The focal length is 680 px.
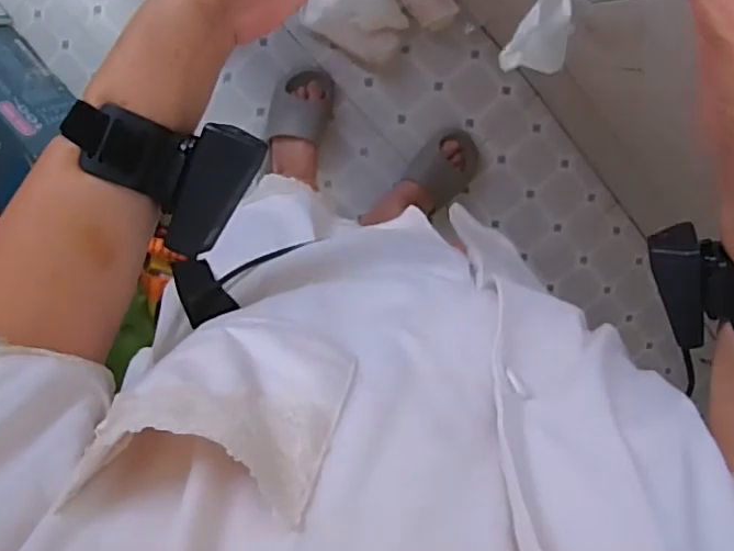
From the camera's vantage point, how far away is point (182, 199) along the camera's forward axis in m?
0.337

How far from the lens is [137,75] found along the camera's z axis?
310 mm

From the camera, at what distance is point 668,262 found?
348 mm

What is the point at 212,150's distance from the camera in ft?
1.100

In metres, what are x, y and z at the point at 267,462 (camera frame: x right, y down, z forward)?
(-0.030, 0.056, 0.195)

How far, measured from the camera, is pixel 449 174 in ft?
4.367

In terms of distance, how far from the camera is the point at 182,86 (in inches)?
12.88

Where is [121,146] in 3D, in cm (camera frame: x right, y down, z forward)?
(-11.9, -6.2, 30.8)

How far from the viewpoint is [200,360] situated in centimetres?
22.9

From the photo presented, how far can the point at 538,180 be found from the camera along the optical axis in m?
1.380

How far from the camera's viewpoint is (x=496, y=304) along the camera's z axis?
0.327 metres
